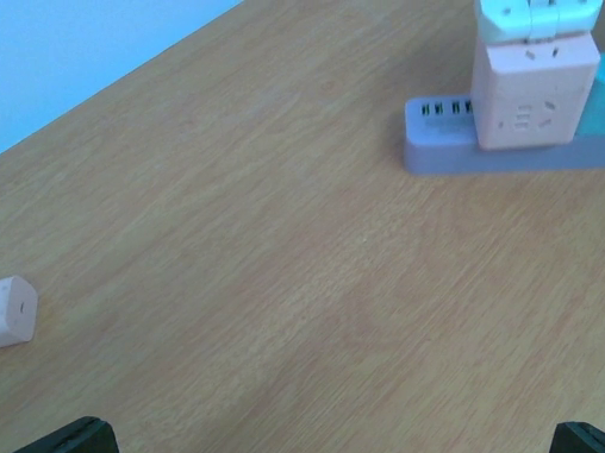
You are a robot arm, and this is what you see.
Any idea how wide the pink socket block located at column 531, row 88 is, in centimeters? Number only.
Answer:
6.8
Depth estimate for the pink socket block located at column 531, row 88, please. (Unit: centimeters) Number only.
Answer:
26.5
I want to know how far the white adapter located at column 505, row 20 is from the camera. (Unit: centimeters) Number only.
Answer:
25.5
How far would I have to move to get from the pink socket block located at column 531, row 88 to the white adapter located at column 505, row 20 in a straight line, in centimeters? Number only.
Answer:
4.0
